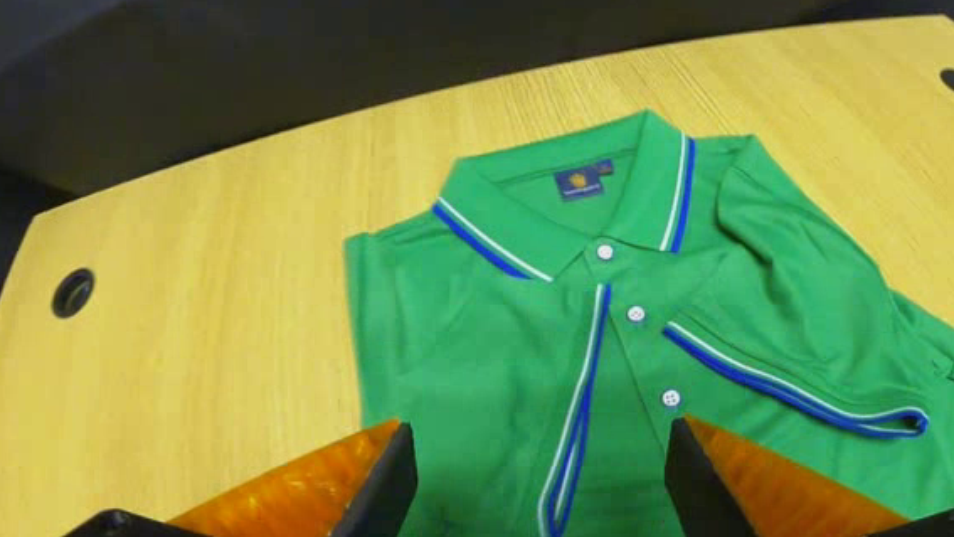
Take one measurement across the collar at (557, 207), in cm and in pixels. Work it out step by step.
Real size ≈ 15.7 cm
Endpoints: (458, 234), (692, 172)
Size in pixels = sqrt((692 - 458)^2 + (234 - 172)^2) = 242 px
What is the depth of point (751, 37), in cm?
47.9
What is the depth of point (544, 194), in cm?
34.8
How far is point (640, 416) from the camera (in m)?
0.24
